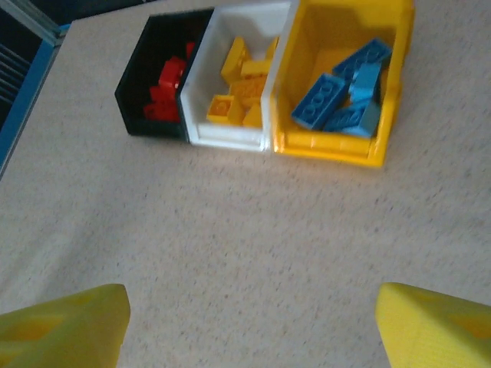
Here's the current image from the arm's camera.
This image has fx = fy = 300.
Aiming the tool tip at the blue brick seen at <327, 92> without moving forward requires 89 mm to the right and 19 mm up.
From the hand's current position, the yellow bin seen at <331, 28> is to the right.
The distance from the camera to the blue lego seen at <357, 119> is 303 mm.
To bring the jaws onto the yellow bin vertically in the wrist view, the gripper should travel 85 mm up.
Judging by eye, the blue brick seen at <327, 92> is 338 mm from the camera.
The TCP must translate sideways to align with the blue lego seen at <357, 119>, by 109 mm to the right.
